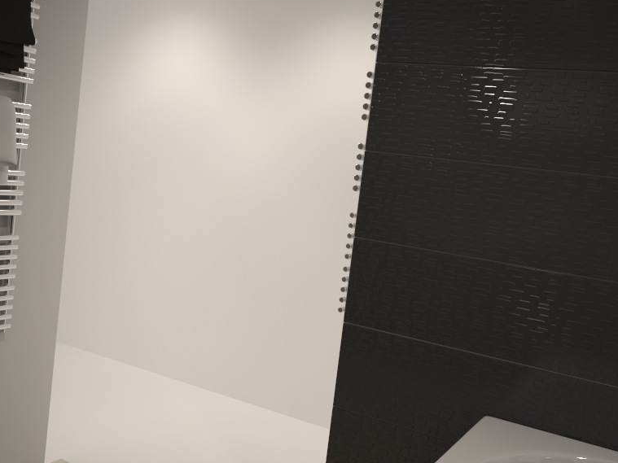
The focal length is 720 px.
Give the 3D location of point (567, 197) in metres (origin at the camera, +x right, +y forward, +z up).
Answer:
(0.72, 2.01, 0.10)

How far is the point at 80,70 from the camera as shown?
8.95ft

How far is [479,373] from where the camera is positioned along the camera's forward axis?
7.03 feet

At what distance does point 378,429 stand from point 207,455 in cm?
121

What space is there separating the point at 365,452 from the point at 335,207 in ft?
5.22

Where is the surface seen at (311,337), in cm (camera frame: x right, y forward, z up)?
(1, 377, -55)

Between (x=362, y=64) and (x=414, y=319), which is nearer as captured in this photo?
(x=414, y=319)

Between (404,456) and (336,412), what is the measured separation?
26 cm

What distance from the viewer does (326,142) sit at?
3700 millimetres

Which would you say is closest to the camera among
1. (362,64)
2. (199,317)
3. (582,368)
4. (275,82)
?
(582,368)

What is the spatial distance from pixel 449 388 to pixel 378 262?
44cm

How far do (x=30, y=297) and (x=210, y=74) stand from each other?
182 cm

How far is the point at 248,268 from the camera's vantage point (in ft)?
13.0

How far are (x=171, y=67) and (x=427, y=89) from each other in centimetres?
235

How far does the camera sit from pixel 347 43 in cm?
362

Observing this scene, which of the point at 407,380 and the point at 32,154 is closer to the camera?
the point at 407,380

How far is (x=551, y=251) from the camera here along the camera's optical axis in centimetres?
203

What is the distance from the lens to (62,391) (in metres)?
3.80

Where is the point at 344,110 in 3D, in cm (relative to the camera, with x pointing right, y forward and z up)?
(18, 364, 61)

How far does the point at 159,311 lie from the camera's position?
4.26 m

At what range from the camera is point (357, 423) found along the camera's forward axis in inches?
92.1

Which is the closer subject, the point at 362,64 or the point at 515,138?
the point at 515,138

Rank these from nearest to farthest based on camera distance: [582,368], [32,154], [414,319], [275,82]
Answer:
[582,368] → [414,319] → [32,154] → [275,82]
